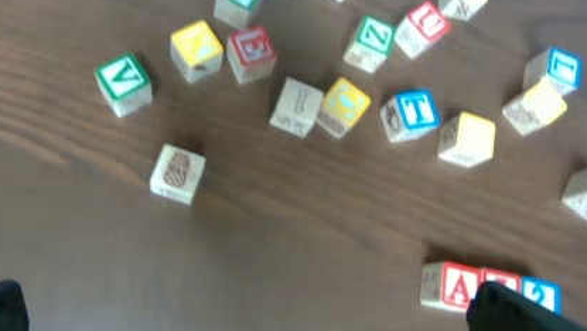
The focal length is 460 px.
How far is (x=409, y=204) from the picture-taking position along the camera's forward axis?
37.6cm

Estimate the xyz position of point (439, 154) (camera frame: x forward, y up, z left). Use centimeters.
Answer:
(39.1, 0.9, -11.8)

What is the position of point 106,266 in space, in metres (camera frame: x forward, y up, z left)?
(0.306, -0.069, 0.128)

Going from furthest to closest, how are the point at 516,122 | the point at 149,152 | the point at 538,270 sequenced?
the point at 516,122
the point at 538,270
the point at 149,152

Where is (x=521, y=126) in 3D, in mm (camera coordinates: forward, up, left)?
(416, 34, -194)

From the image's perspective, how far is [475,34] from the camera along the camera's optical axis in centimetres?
44.2

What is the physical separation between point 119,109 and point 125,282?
0.400 ft

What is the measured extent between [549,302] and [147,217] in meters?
0.291

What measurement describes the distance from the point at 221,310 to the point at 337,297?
84 mm

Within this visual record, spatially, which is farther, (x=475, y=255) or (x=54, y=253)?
(x=475, y=255)

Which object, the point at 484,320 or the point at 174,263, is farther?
the point at 174,263

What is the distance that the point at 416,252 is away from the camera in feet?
1.203

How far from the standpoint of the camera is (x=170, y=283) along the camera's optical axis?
1.030 ft

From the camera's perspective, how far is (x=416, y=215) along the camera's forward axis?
0.375 metres

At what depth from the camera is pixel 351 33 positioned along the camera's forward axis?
0.408 metres

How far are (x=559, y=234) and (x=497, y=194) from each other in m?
0.060

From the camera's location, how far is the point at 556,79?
409 mm

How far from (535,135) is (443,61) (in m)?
0.102

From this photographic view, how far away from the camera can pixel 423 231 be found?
37.3cm

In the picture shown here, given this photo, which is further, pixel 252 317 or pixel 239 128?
pixel 239 128

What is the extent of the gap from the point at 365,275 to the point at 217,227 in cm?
11.6

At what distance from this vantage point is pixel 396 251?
0.363 meters

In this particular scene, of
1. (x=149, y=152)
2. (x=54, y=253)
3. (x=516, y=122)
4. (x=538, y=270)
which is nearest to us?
(x=54, y=253)
